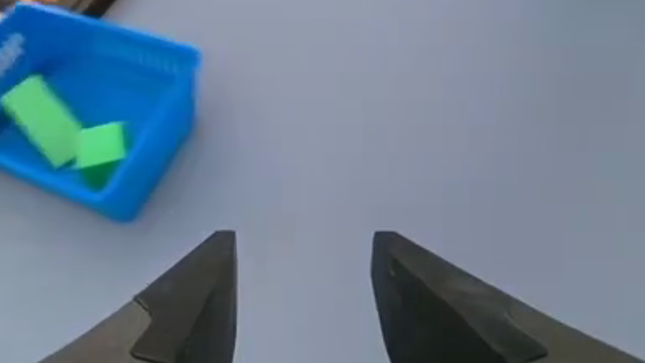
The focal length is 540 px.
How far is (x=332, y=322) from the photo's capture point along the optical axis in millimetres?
293

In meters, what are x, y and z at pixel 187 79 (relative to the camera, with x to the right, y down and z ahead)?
(-0.079, -0.060, 0.308)

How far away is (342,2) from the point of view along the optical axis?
413mm

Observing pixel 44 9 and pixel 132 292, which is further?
pixel 44 9

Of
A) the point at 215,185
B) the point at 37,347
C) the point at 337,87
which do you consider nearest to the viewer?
the point at 37,347

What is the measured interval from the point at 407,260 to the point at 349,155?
10.08 inches

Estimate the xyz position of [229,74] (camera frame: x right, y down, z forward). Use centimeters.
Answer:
(-6.8, -7.7, 38.2)

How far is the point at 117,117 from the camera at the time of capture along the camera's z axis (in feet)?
1.185

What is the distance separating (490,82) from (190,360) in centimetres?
34.2

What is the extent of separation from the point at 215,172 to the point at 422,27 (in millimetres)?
184

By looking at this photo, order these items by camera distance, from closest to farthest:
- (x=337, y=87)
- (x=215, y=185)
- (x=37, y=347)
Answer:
(x=37, y=347) < (x=215, y=185) < (x=337, y=87)

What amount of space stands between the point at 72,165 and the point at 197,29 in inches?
5.64

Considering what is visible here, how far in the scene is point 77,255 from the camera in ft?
1.030

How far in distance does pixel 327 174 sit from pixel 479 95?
4.51 inches

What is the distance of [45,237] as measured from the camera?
320 mm

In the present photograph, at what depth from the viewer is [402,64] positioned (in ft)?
1.248

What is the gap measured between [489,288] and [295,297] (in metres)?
0.228

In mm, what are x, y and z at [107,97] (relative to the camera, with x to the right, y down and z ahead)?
(-154, -60, 370)

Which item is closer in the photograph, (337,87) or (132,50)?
(132,50)

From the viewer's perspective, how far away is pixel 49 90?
35.1 centimetres

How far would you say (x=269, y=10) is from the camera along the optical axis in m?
0.412

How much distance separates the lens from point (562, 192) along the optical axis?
0.328 metres

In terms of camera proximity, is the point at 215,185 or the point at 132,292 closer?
the point at 132,292
